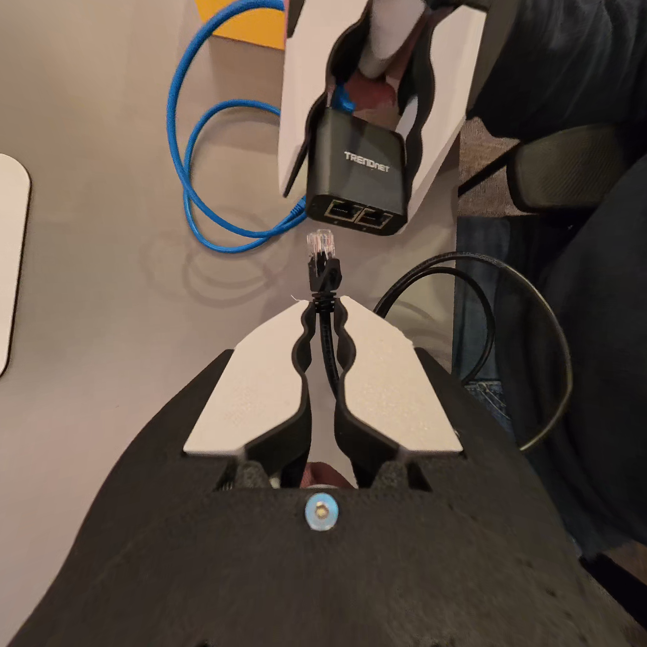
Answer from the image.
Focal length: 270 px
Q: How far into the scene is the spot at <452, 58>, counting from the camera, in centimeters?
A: 13.1 cm.
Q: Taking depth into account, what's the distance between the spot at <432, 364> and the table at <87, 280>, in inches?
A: 13.0 in.
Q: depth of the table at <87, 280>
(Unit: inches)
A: 10.6 in.
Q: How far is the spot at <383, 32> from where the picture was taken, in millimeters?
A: 147 mm.
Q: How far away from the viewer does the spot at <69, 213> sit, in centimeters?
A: 27.1 cm.
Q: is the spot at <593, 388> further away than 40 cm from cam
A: No.
